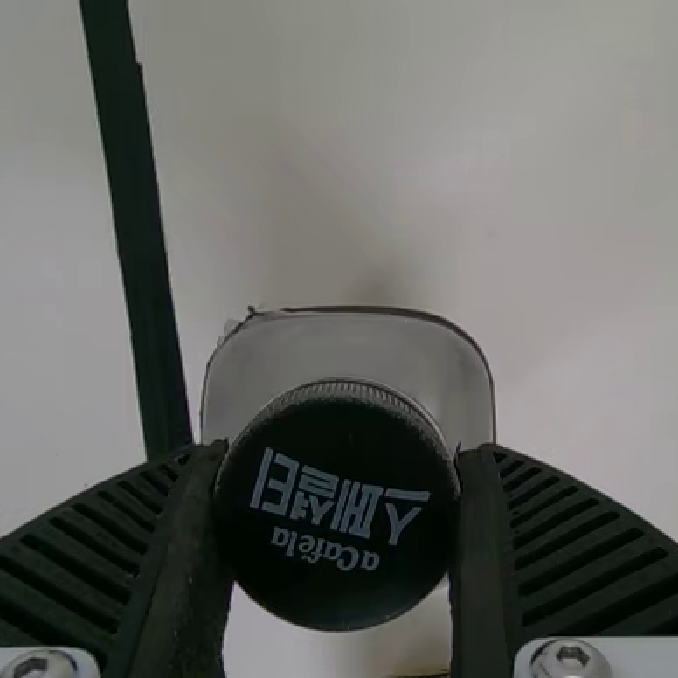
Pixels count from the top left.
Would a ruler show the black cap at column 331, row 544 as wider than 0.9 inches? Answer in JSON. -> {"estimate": true}
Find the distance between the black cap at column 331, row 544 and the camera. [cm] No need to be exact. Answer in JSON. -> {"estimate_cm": 11}
